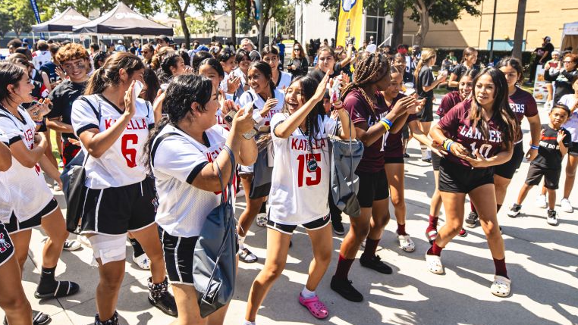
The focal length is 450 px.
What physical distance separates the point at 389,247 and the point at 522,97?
2.31 m

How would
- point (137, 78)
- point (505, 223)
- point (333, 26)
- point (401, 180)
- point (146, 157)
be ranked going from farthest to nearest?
1. point (333, 26)
2. point (505, 223)
3. point (401, 180)
4. point (137, 78)
5. point (146, 157)

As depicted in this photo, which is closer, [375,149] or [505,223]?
[375,149]

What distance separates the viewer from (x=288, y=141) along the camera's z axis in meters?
3.25

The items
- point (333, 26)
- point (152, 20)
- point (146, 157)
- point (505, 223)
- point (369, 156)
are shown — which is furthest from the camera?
point (333, 26)

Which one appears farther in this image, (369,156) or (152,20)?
(152,20)

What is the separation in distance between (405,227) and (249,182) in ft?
6.18

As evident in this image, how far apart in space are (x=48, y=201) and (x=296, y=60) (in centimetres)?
697

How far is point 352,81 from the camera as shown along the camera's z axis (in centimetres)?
404

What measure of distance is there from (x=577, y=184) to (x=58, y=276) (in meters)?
7.37

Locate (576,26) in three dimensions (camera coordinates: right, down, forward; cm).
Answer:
(1234, -591, 2021)

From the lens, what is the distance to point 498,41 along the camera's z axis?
115 feet

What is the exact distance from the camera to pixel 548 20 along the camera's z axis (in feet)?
108

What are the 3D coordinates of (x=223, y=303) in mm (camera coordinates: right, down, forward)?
(-362, 763, 2464)

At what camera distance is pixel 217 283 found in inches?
94.6

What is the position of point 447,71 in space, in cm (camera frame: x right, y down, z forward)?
(471, -274, 1372)

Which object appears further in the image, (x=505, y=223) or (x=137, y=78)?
(x=505, y=223)

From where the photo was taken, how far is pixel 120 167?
124 inches

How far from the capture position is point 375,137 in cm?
362

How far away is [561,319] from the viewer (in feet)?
12.8

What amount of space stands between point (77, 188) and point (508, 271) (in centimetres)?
402

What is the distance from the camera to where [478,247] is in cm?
513

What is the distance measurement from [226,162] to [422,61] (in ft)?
20.2
